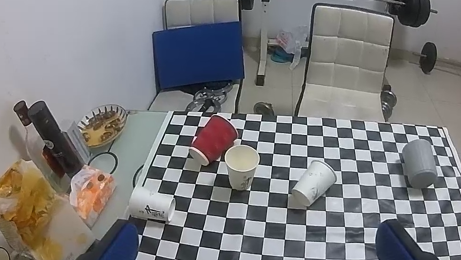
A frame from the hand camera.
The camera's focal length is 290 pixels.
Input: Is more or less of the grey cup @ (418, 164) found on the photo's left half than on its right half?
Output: Less
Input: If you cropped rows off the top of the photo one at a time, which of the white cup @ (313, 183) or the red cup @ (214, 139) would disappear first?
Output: The red cup
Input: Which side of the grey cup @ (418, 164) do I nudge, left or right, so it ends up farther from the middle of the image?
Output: Left
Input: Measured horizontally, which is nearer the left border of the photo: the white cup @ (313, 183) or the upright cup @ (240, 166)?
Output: The upright cup
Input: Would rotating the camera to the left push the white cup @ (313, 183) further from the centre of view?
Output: Yes
